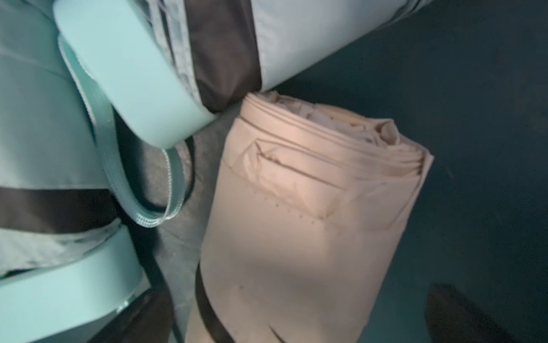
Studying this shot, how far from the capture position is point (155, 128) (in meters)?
0.09

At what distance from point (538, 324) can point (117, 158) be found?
0.682 feet

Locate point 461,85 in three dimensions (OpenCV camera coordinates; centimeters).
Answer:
(7.8, -3.3, 10.8)

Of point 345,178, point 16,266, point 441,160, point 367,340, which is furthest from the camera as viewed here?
point 367,340

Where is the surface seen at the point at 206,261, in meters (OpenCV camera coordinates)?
(-0.021, 0.027, 0.096)

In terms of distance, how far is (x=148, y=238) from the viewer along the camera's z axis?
125mm

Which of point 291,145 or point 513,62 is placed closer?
point 291,145

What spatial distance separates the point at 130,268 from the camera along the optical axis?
0.11m

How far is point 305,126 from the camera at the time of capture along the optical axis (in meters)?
0.07

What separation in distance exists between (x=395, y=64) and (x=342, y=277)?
79 millimetres

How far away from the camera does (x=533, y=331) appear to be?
137 millimetres

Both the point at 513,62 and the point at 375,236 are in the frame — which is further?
the point at 513,62

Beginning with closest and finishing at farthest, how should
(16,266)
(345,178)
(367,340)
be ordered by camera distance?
1. (345,178)
2. (16,266)
3. (367,340)

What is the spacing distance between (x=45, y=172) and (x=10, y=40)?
3.4 centimetres

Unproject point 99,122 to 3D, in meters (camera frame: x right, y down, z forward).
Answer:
(-0.060, -0.016, 0.100)

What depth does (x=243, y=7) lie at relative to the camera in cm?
7.2

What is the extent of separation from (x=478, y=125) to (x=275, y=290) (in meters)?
0.10

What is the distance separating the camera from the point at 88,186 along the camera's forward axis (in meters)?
0.10

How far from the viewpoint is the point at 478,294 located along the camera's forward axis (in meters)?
0.13

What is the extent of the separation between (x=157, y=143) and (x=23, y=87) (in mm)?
36

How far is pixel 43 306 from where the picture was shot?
9.9 cm

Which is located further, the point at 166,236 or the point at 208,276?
the point at 166,236

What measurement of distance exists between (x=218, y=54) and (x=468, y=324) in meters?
0.10
